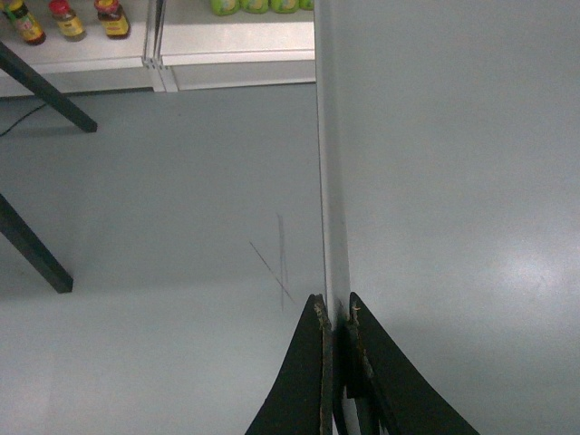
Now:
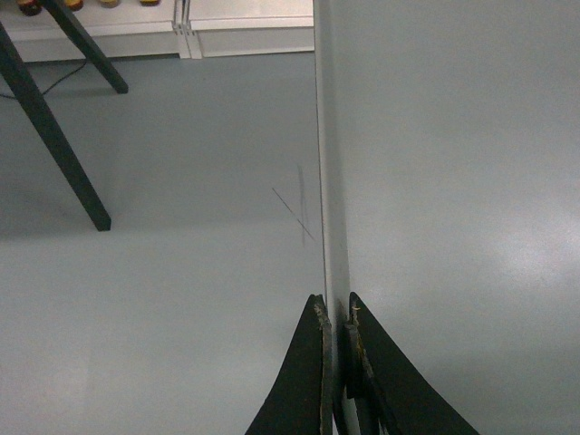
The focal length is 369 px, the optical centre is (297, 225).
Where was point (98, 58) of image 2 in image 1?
[54, 99]
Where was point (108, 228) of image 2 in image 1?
[69, 290]
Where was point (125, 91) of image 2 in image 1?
[93, 129]
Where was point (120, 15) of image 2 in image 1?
[84, 50]
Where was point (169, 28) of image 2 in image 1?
[139, 64]
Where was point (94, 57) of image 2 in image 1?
[50, 99]
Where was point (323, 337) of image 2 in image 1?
on the gripper
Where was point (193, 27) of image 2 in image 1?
[165, 63]
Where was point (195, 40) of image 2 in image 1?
[169, 74]
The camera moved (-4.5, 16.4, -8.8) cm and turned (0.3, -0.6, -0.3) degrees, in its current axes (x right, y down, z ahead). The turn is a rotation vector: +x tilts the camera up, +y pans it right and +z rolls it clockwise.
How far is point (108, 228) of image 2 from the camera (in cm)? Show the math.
Same point in image 1: (69, 290)
Lens distortion: small
Without the rotation = (69, 290) rotated by (-0.3, 0.6, 0.3) degrees = (74, 290)
Shift in y = 290 − 228 = 62 px
Pixels from centre = 290 − 225 = 65 px
Depth = (focal length × move down − pixels from centre × move ahead) ÷ shift = (369 × 16.4 − 65 × (-8.8)) ÷ 62 = (6051.6 − (-572)) ÷ 62 = 6623.6 ÷ 62 = 106.8 cm
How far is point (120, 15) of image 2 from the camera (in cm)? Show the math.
Same point in image 1: (84, 50)
Lens distortion: small
Without the rotation = (84, 50) rotated by (-0.3, 0.6, 0.3) degrees = (91, 52)
Shift in y = 52 − 15 = 37 px
Pixels from centre = 52 − 225 = -173 px
Depth = (focal length × move down − pixels from centre × move ahead) ÷ shift = (369 × 16.4 − (-173) × (-8.8)) ÷ 37 = (6051.6 − 1522.4) ÷ 37 = 4529.2 ÷ 37 = 122.4 cm
